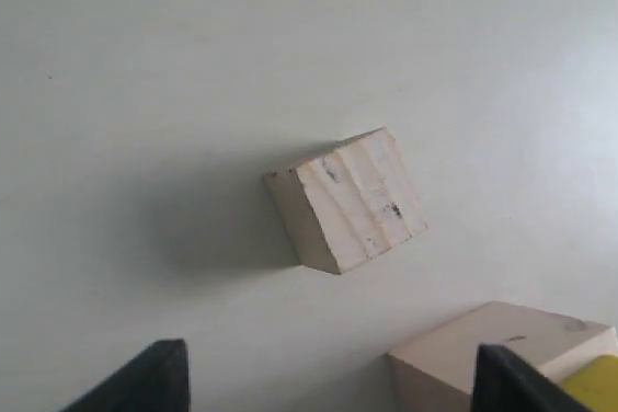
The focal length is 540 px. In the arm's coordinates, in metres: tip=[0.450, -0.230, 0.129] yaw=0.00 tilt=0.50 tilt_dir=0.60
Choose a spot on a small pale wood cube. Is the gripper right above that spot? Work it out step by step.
Small pale wood cube: at (347, 203)
Where the gripper would land: (205, 281)
Offset right in the image ≈ 0.051 m
Offset up in the image ≈ 0.037 m
Image right, in the arm's axes = (cos(yaw), sin(yaw)) = (cos(0.00), sin(0.00)) = (1.000, 0.000)
Image up, in the arm's axes = (-sin(yaw), cos(yaw)) = (0.000, 1.000)
Move = offset right * image right + offset up * image up = 0.051 * (1.000, 0.000) + 0.037 * (0.000, 1.000) = (0.051, 0.037) m
Target = tip + move = (0.450, -0.230) + (0.051, 0.037) = (0.501, -0.193) m
Distance to move = sqrt(0.051^2 + 0.037^2) = 0.063 m
Lined up (within 0.02 m)? 0.063 >= 0.02, so no
